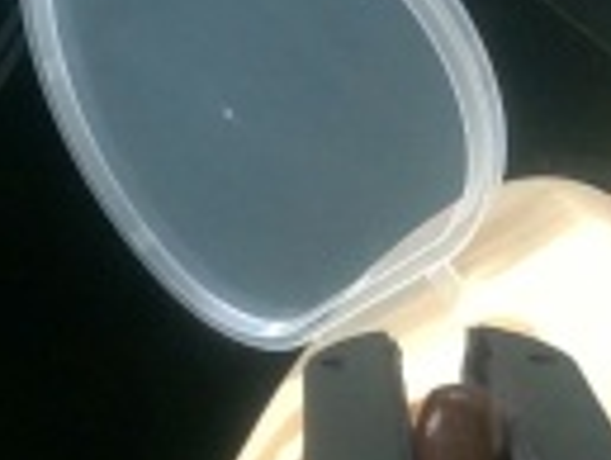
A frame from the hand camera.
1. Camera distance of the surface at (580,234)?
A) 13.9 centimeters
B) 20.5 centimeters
B)
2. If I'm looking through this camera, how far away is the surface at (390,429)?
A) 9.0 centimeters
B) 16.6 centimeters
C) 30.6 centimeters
A)
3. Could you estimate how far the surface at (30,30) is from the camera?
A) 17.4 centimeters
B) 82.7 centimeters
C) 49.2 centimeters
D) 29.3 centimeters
D)
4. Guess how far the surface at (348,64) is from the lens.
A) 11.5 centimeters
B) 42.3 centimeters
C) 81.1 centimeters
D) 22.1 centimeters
D)
